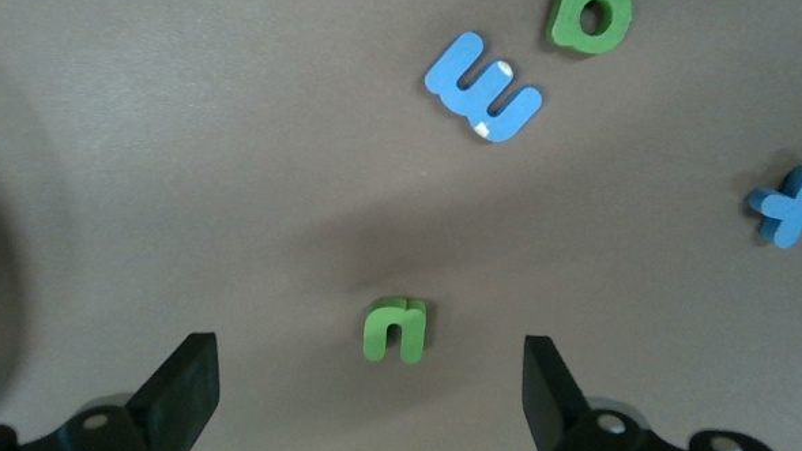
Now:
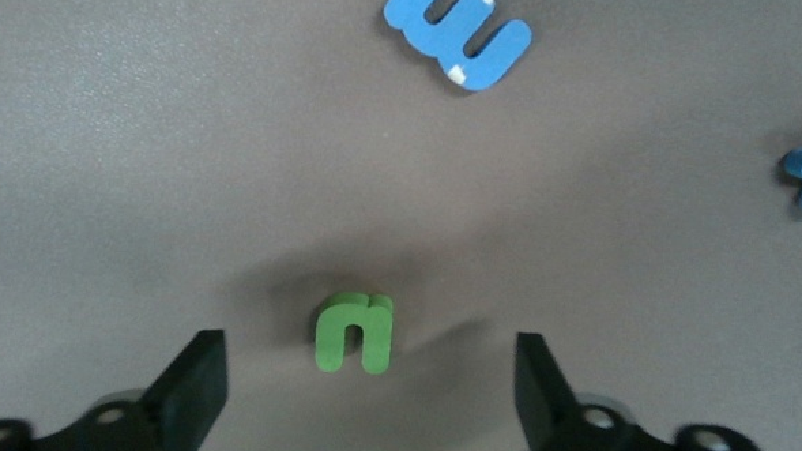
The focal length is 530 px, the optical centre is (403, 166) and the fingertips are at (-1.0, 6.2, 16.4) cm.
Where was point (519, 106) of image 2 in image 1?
[531, 153]
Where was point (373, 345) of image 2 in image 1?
[410, 340]
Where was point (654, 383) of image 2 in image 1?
[640, 376]
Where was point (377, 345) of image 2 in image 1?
[413, 340]
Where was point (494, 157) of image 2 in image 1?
[511, 192]
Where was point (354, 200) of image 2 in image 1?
[397, 225]
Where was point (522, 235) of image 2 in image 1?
[532, 254]
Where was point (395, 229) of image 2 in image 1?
[429, 249]
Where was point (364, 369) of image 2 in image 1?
[402, 359]
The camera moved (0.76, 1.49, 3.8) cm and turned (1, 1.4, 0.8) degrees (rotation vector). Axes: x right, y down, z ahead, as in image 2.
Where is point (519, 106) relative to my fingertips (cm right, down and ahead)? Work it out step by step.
Match in image 1: (531, 153)
Lens distortion: small
With the camera's turn undone = (531, 153) rotated by (-1, -1.4, -0.8) degrees = (517, 161)
Shift in y = 161 - 106 = 55 px
Pixels from centre = 161 - 166 = -5 px
Depth = (focal length × move down - pixels from centre × move ahead) / shift = (530 × 1.49 - (-5) × 3.8) / 55 = (789.7 - (-19)) / 55 = 808.7 / 55 = 14.7 cm
Right of the camera = (x - centre x) × depth / focal length = (519 - 403) × 14.7 / 530 = 3.2 cm
Down from the camera = (y - centre y) × depth / focal length = (106 - 166) × 14.7 / 530 = -1.7 cm
From the fingertips = (right, down, depth) - fingertips = (3.2, -1.7, 14.7) - (-1.0, 6.2, 16.4) = (4.2, -7.9, -1.7) cm
Between the fingers? no
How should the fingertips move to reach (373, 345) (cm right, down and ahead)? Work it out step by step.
Match in image 1: (410, 340)
Lens distortion: small
With the camera's turn undone = (410, 340) rotated by (-1, -1.4, -0.8) degrees = (400, 350)
Shift in x = 400 - 373 = 27 px
Pixels from centre = 400 - 403 = -3 px
Depth = (focal length × move right - pixels from centre × move ahead) / shift = (530 × 0.76 - (-3) × 3.8) / 27 = (402.8 - (-11.4)) / 27 = 414.2 / 27 = 15.3 cm
Right of the camera = (x - centre x) × depth / focal length = (373 - 403) × 15.3 / 530 = -0.9 cm
Down from the camera = (y - centre y) × depth / focal length = (345 - 166) × 15.3 / 530 = 5.2 cm
From the fingertips = (right, down, depth) - fingertips = (-0.9, 5.2, 15.3) - (-1.0, 6.2, 16.4) = (0.1, -1.0, -1.1) cm
Between the fingers? maybe
